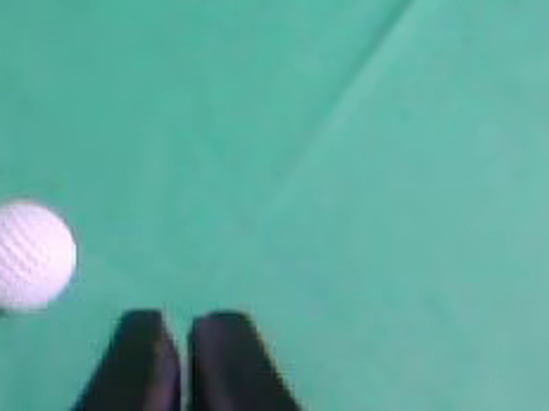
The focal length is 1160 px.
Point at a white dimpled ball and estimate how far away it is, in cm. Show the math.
Location: (20, 248)
Edges: (20, 200), (20, 310)
Span in pixels = 310 - 200 = 110 px
True span ≈ 3.9 cm
Distance = focal length * true span / span in pixels = 1160 * 3.9 / 110 = 41.1 cm
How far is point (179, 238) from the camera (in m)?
0.46
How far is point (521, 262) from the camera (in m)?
0.47
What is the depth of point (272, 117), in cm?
48.1
